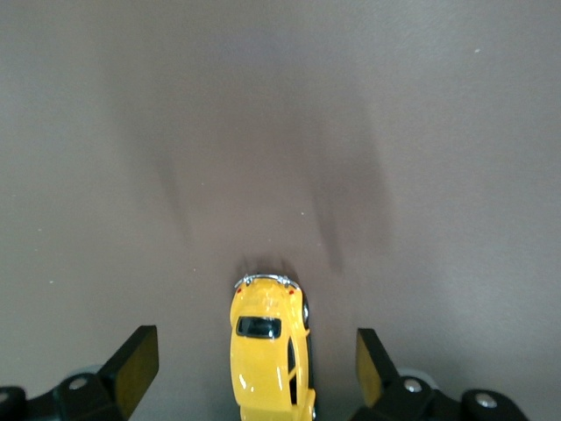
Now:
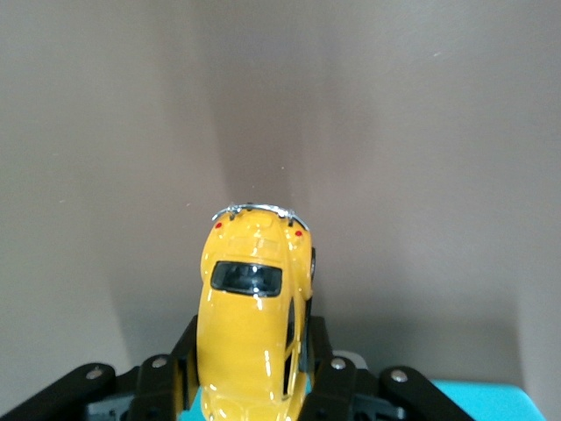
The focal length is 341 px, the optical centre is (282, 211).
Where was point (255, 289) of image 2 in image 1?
moved
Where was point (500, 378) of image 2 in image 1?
out of view
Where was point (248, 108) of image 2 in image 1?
[252, 148]
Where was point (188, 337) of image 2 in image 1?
on the gripper
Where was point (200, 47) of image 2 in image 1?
[189, 87]
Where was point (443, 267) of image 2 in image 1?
[526, 313]
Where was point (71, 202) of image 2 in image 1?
[61, 281]
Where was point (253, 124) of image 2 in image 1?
[261, 167]
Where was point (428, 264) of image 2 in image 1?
[504, 312]
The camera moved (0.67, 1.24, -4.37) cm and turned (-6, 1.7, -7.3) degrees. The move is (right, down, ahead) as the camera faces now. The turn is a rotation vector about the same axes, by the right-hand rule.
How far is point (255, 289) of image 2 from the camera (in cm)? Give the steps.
Same point in image 1: it moved, so can't triangulate
Depth ≈ 12.4 cm
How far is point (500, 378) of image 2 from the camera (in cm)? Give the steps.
Same point in image 1: out of view, so can't triangulate
Depth ≈ 23.7 cm
